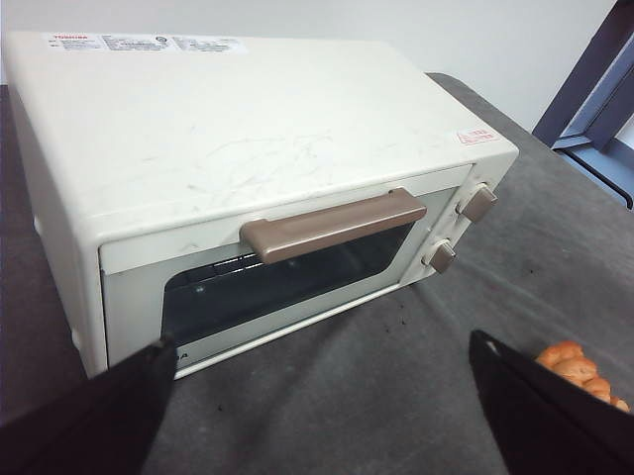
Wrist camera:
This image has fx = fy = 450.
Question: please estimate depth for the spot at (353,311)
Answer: 0.487 m

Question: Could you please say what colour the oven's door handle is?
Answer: Brown

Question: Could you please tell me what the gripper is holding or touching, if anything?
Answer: The gripper does not appear to be holding or touching anything.

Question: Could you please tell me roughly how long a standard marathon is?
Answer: About 42.2 kilometres

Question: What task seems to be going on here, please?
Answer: Possibly putting bread in a toaster oven

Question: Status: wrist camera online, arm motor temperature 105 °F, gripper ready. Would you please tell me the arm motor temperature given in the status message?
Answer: The arm motor temperature is 105 °F.

